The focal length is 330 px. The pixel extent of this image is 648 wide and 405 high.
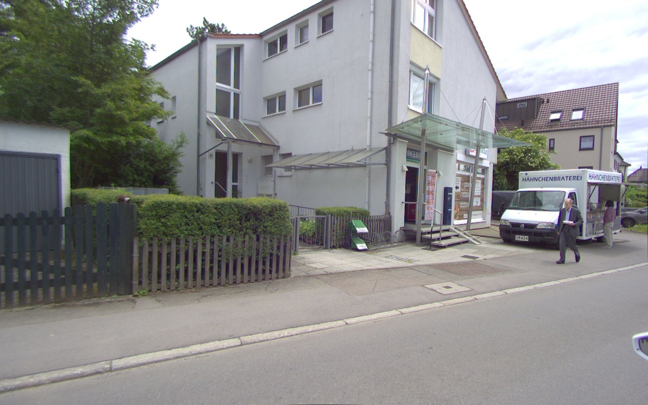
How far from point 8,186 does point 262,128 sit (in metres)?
10.0

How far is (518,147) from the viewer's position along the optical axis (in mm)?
25694

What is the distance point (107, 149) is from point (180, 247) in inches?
321

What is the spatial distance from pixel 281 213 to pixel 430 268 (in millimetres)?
3593

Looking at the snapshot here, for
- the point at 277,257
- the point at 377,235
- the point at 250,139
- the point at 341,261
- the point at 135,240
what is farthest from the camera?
the point at 250,139

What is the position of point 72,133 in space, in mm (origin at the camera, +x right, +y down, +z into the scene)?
(-6976, -1879, 9116)

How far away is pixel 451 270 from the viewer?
7.23 m

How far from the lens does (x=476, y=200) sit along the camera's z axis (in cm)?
1748

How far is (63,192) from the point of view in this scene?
781 cm

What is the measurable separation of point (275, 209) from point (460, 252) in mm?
6016

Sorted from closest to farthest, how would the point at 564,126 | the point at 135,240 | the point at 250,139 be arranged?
the point at 135,240
the point at 250,139
the point at 564,126

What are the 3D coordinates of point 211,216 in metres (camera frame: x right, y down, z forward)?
(-1.89, 0.19, 5.45)

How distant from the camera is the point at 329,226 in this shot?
9.12m

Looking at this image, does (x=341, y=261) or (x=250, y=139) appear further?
(x=250, y=139)

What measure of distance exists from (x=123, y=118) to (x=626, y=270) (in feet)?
47.4

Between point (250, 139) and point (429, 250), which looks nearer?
point (429, 250)

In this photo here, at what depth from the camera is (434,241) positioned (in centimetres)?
1041

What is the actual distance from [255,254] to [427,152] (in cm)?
986

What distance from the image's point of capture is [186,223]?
539cm

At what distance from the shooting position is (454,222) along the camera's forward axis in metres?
15.1

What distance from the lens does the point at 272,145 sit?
50.0ft

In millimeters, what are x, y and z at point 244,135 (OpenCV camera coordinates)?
(-3485, -2815, 14114)

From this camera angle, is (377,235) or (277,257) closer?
(277,257)
